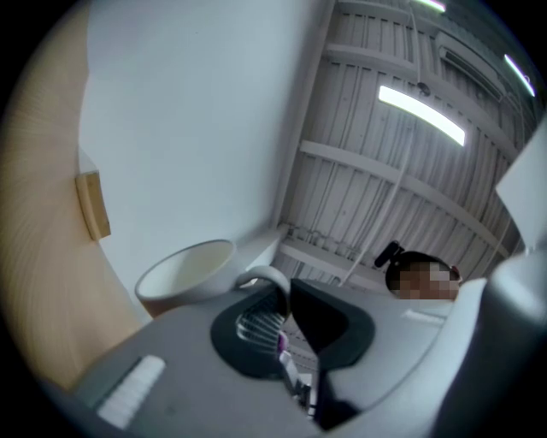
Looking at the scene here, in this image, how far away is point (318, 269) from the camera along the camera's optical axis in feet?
7.962

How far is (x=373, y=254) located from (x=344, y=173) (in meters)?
1.460

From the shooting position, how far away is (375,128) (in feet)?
4.467

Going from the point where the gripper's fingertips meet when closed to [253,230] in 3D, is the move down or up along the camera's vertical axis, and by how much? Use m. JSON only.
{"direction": "down", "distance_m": 0.119}

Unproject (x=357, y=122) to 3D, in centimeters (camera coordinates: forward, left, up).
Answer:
(143.8, -111.0, 136.9)

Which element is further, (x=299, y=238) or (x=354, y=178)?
(x=299, y=238)

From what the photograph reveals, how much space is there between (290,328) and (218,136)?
4.814 meters

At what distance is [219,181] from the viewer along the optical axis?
896 millimetres

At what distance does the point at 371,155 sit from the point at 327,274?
7.334 ft

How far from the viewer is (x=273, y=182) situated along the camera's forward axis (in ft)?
5.475

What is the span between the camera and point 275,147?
1.376m

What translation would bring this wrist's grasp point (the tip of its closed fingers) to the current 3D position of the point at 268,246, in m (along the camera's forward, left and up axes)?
(1.550, 0.164, -0.335)

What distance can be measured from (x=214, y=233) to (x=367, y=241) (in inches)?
86.55

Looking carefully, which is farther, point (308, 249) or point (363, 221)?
point (308, 249)

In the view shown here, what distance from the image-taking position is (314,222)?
7.161 ft

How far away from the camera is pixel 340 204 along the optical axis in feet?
6.284

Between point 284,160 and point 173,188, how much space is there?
1398mm

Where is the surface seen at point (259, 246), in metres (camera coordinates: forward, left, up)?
(1.600, 0.271, -0.376)

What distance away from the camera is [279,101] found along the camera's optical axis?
3.469 ft

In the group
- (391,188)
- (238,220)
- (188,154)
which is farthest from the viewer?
(391,188)

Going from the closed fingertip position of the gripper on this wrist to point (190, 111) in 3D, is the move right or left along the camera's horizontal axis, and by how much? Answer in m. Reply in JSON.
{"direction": "left", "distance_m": 0.505}

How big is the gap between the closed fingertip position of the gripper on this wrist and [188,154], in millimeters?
848

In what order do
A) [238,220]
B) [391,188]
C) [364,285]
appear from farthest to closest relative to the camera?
[364,285] → [391,188] → [238,220]

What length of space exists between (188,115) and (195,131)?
0.321ft

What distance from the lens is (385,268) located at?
1.854 m

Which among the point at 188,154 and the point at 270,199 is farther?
the point at 270,199

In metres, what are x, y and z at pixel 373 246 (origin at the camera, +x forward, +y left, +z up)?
(1.869, -1.557, -0.497)
